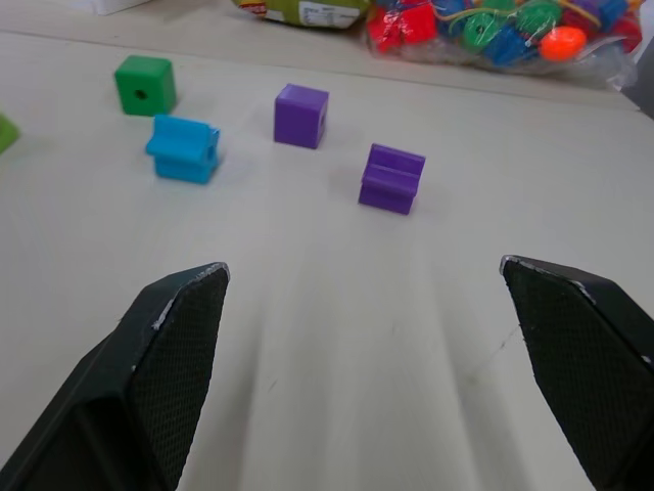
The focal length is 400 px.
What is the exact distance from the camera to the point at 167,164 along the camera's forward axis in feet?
0.687

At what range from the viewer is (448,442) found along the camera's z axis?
0.128m

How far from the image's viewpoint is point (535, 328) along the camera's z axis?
87mm

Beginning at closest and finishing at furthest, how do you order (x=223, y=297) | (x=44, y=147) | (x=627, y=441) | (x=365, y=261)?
(x=627, y=441) < (x=223, y=297) < (x=365, y=261) < (x=44, y=147)

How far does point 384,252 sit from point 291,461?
0.102 m

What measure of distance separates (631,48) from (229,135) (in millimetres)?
412

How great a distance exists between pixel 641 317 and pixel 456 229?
14.7 cm

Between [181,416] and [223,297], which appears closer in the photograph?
[181,416]

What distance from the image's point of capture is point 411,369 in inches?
5.77

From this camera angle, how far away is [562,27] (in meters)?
0.374

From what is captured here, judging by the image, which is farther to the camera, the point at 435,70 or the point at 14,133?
the point at 435,70

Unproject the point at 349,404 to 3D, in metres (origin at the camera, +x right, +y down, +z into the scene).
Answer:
(0.008, 0.054, 0.134)

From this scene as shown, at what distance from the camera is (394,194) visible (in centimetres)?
20.8

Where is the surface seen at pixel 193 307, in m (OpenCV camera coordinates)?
(-0.026, 0.013, 0.079)

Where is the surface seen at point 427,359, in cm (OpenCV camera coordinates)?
(3.8, 4.4, 15.1)

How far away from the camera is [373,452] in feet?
0.406

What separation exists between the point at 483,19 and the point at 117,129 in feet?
1.099

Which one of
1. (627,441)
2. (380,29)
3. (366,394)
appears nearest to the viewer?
(627,441)

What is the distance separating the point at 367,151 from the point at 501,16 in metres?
0.234

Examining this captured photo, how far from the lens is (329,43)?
42.9 cm

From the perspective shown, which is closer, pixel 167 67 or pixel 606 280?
pixel 606 280

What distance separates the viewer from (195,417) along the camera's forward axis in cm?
7.8

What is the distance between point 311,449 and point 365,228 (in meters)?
0.111
